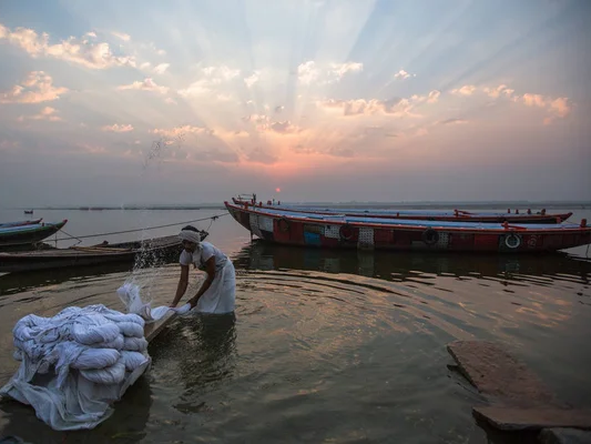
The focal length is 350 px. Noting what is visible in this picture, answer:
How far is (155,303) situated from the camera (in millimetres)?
7888

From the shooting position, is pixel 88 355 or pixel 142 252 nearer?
pixel 88 355

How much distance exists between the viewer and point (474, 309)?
7.45m

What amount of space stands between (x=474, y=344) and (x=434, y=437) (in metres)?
2.18

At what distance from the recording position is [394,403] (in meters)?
3.97

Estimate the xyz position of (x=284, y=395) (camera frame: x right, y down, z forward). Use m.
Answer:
(-0.13, 2.00, 4.09)

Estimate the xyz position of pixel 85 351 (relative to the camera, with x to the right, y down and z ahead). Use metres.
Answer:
(-2.14, 1.32, 3.58)

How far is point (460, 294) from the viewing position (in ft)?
28.3

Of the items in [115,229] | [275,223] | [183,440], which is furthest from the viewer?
[115,229]

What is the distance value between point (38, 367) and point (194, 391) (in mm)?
1644

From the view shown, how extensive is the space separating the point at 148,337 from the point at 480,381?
4.36 metres

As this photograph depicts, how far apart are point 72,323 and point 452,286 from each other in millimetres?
8678

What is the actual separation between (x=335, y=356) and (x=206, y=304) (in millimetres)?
2822

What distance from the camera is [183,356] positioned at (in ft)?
16.7

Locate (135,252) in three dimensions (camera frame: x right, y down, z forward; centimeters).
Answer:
(-599, 115, 1317)

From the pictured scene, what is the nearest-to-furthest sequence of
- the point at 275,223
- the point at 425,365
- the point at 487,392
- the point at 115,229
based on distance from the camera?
the point at 487,392
the point at 425,365
the point at 275,223
the point at 115,229

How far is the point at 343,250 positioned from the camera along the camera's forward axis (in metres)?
16.3

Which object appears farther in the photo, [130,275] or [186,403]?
[130,275]

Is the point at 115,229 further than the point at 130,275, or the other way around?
the point at 115,229

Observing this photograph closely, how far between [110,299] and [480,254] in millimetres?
14083

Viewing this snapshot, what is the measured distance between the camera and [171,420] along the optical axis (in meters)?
3.63

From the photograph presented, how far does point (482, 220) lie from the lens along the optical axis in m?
21.0

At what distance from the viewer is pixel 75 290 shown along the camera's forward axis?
9239 mm
